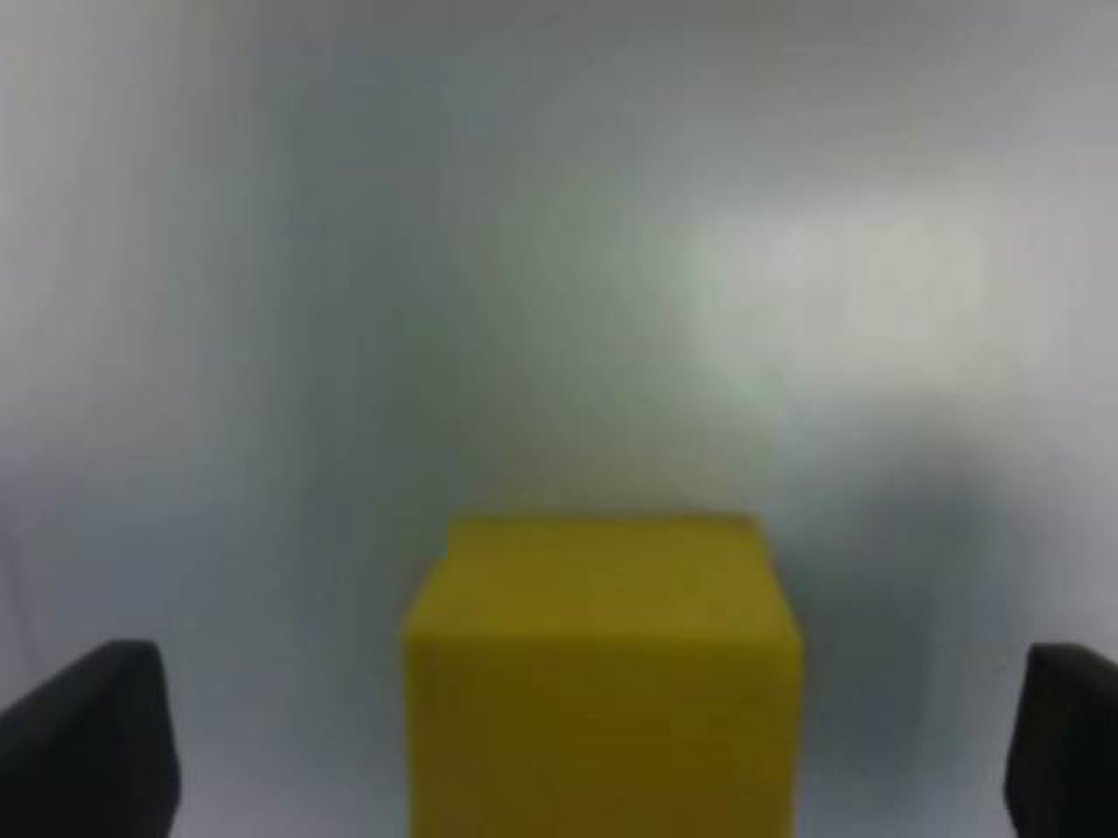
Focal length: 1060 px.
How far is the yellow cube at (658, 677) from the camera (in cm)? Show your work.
Real size ≈ 4.3 cm
Opposite edges: (406, 677), (800, 677)
Size in pixels = 800 - 406 = 394 px
Distance from the camera = focal length · real size / size in pixels = 1060 · 4.3 / 394 = 11.6 cm
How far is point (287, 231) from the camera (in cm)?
13.7
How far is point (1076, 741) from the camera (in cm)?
11.0
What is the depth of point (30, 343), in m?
0.14
